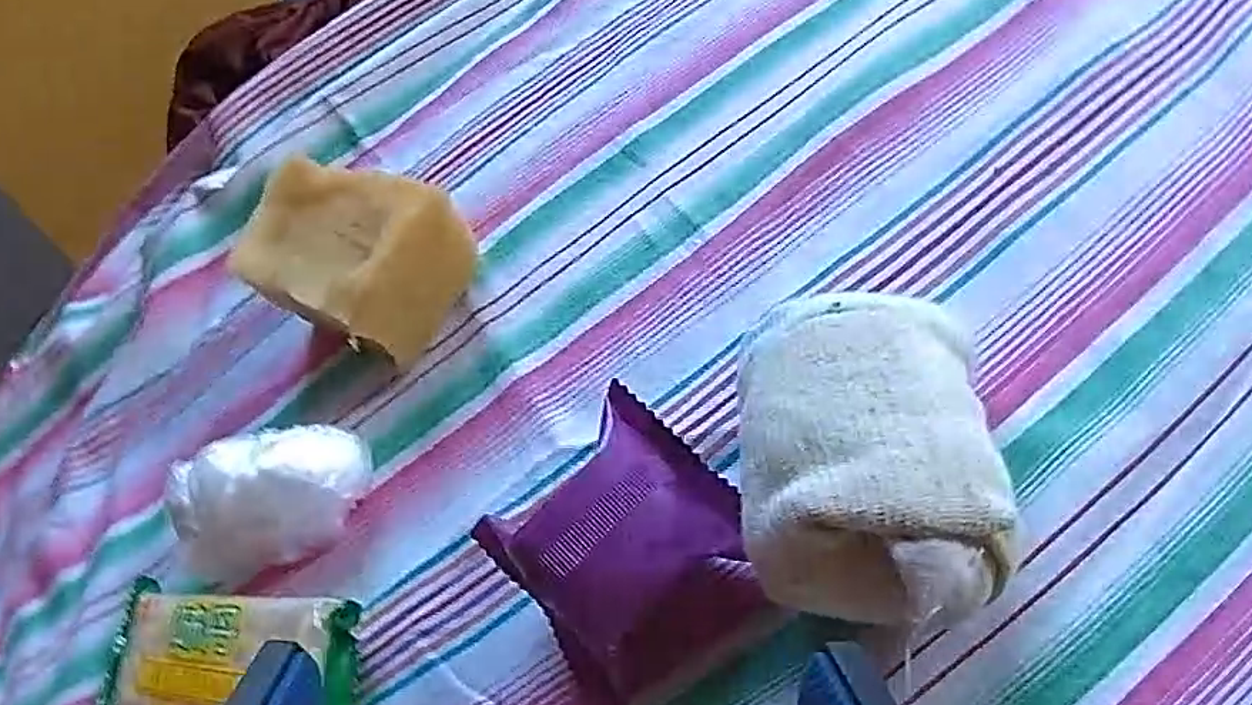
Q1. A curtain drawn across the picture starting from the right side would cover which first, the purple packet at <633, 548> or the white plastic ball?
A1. the purple packet

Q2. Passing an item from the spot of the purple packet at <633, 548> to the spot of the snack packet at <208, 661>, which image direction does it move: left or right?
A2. left

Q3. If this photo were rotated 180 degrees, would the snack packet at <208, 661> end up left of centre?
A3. no

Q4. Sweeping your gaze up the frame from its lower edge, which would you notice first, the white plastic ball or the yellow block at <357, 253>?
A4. the white plastic ball

